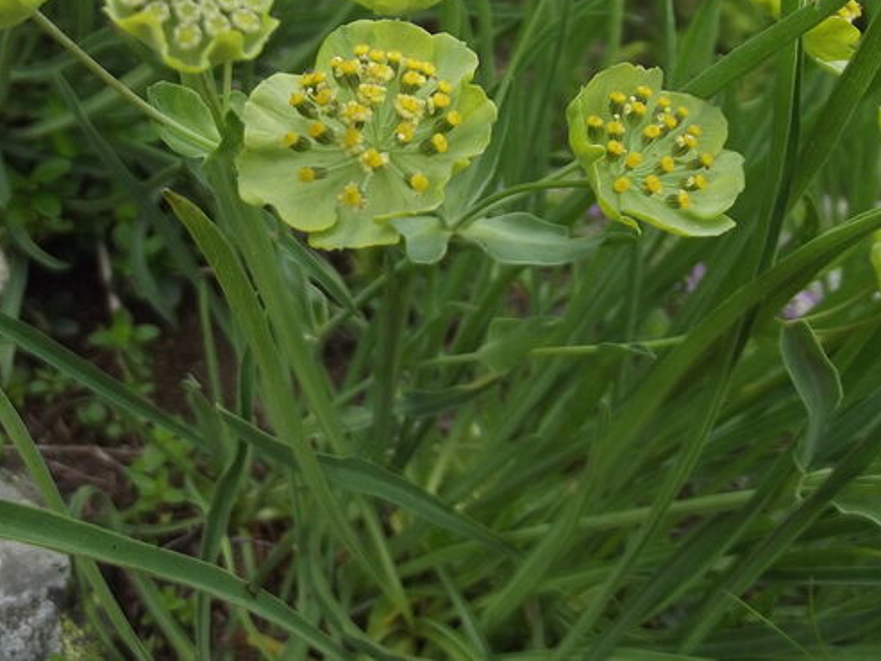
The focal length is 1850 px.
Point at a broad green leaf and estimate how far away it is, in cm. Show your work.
Pixel: (526, 240)
Edge pixels: (456, 231), (595, 249)
Span in pixels = √((595 − 456)² + (249 − 231)²) = 140 px
True span ≈ 1.5 cm
Depth = focal length × true span ÷ span in pixels = 1850 × 1.5 ÷ 140 = 19.8 cm
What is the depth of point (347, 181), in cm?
19.3
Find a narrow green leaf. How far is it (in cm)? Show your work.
Pixel: (810, 383)
Edge pixels: (801, 320), (810, 465)
Span in pixels = √((810 − 801)² + (465 − 320)²) = 145 px
True span ≈ 1.5 cm
Depth = focal length × true span ÷ span in pixels = 1850 × 1.5 ÷ 145 = 19.1 cm
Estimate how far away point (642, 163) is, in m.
0.205
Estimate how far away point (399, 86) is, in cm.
19.4
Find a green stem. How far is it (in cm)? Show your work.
Pixel: (109, 75)
Edge pixels: (33, 16), (192, 142)
Span in pixels = √((192 − 33)² + (142 − 16)²) = 203 px
True span ≈ 1.9 cm
Depth = focal length × true span ÷ span in pixels = 1850 × 1.9 ÷ 203 = 17.3 cm
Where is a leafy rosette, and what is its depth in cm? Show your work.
Pixel: (363, 133)
Edge pixels: (251, 202), (476, 63)
Span in pixels = √((476 − 251)² + (202 − 63)²) = 264 px
True span ≈ 2.7 cm
Depth = focal length × true span ÷ span in pixels = 1850 × 2.7 ÷ 264 = 18.9 cm
